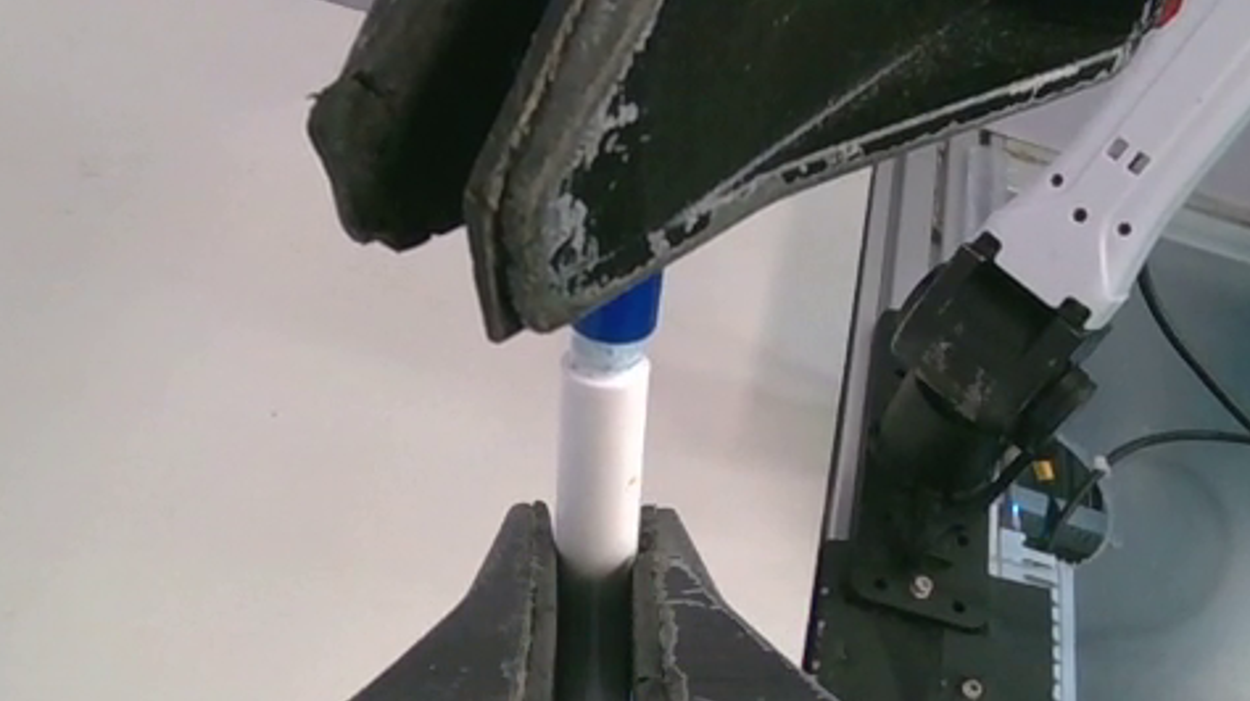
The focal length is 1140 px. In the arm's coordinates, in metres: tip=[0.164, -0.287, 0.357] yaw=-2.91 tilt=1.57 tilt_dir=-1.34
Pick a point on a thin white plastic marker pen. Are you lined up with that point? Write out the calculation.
Thin white plastic marker pen: at (602, 370)
Where the gripper would land if lowered straight down: (600, 529)
Offset right in the picture ~ -0.006 m
Offset up in the picture ~ -0.009 m, after correcting for the viewing angle (in raw pixels, the point is above the landing spot)
Picture right, in the arm's axes = (cos(yaw), sin(yaw)) = (cos(-2.91), sin(-2.91)) = (-0.973, -0.230)
Picture up, in the arm's axes = (-sin(yaw), cos(yaw)) = (0.230, -0.973)
Move = offset right * picture right + offset up * picture up = -0.006 * (-0.973, -0.230) + (-0.009) * (0.230, -0.973) = (0.004, 0.010) m
Target = tip + move = (0.164, -0.287) + (0.004, 0.010) = (0.168, -0.277) m
Length of the move = sqrt(0.004**2 + 0.010**2) = 0.011 m
Lined up (within 0.02 m)? 0.011 < 0.02, so yes
